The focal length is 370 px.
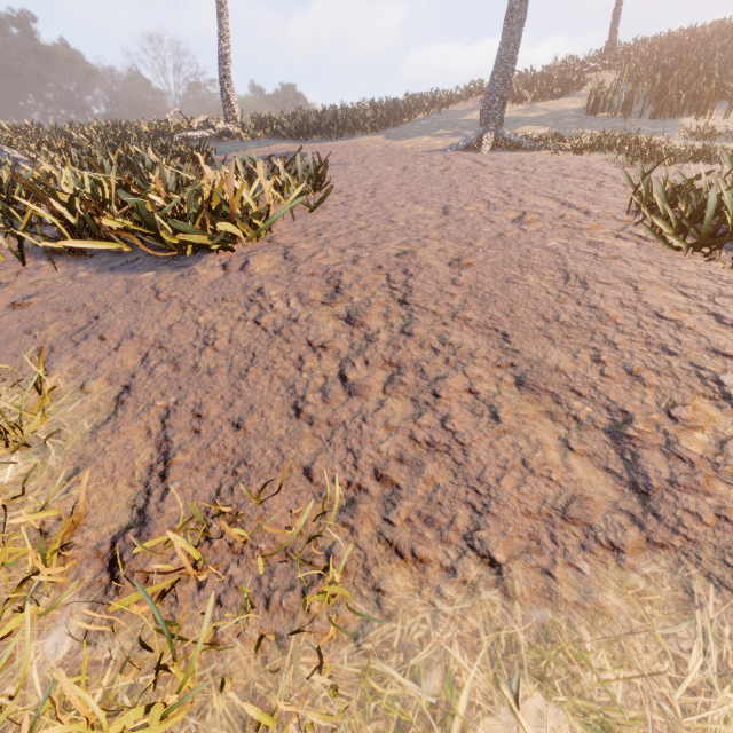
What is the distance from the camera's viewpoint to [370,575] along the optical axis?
1.89m

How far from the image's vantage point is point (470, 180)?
830 cm

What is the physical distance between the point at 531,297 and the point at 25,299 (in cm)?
557

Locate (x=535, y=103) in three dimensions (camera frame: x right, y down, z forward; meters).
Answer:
(8.70, -13.54, 18.88)

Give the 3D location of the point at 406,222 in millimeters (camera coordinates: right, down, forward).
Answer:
(610, -2218, 5656)

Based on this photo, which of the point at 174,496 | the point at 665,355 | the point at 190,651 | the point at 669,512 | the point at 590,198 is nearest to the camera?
the point at 190,651

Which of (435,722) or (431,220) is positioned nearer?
(435,722)

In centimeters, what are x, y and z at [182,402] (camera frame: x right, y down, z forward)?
(-149, 29, 296)

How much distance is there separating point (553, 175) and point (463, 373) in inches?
298

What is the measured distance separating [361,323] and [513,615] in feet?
8.22

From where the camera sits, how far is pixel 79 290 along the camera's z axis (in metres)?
4.30

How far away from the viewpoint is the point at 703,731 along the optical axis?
4.47 ft

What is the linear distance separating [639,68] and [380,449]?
2612 cm

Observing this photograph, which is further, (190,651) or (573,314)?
(573,314)

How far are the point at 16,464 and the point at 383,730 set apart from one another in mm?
2902

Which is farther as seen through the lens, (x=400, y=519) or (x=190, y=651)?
(x=400, y=519)

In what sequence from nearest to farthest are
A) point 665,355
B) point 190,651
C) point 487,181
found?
point 190,651, point 665,355, point 487,181

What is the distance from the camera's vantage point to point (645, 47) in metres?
20.2

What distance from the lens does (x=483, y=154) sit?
36.7 ft

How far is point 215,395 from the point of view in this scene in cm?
299

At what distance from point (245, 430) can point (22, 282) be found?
4090 mm

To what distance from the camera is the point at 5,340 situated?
3701mm

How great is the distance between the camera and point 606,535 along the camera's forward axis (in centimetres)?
192
